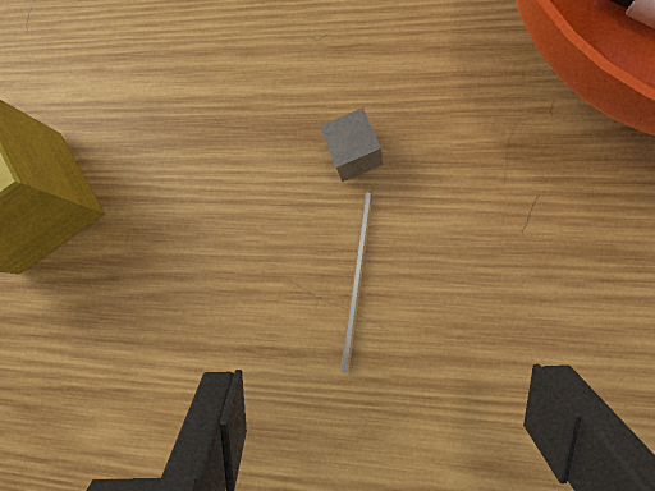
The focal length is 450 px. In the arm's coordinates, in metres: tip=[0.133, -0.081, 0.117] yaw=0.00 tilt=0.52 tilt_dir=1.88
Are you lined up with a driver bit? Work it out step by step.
Driver bit: pixel (356, 283)
Spot straight below the gripper: (391, 368)
Gap right in the image ≈ -0.014 m
Gap up in the image ≈ 0.036 m
Image right, in the arm's axes = (cos(yaw), sin(yaw)) = (cos(0.00), sin(0.00)) = (1.000, 0.000)
Image up, in the arm's axes = (-sin(yaw), cos(yaw)) = (0.000, 1.000)
Move = gap right * image right + gap up * image up = -0.014 * (1.000, 0.000) + 0.036 * (0.000, 1.000) = (-0.014, 0.036) m
Target = tip + move = (0.133, -0.081) + (-0.014, 0.036) = (0.119, -0.045) m
Distance to move = sqrt((-0.014)^2 + 0.036^2) = 0.039 m
Lined up (within 0.02 m)? 0.039 >= 0.02, so no
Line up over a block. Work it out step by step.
Block: pixel (352, 145)
Spot straight below the gripper: (391, 368)
Gap right in the image ≈ -0.012 m
Gap up in the image ≈ 0.091 m
Image right, in the arm's axes = (cos(yaw), sin(yaw)) = (cos(0.00), sin(0.00)) = (1.000, 0.000)
Image up, in the arm's axes = (-sin(yaw), cos(yaw)) = (0.000, 1.000)
Move = gap right * image right + gap up * image up = -0.012 * (1.000, 0.000) + 0.091 * (0.000, 1.000) = (-0.012, 0.091) m
Target = tip + move = (0.133, -0.081) + (-0.012, 0.091) = (0.121, 0.010) m
Distance to move = sqrt((-0.012)^2 + 0.091^2) = 0.092 m
Already lined up (within 0.02 m)? 0.092 >= 0.02, so no
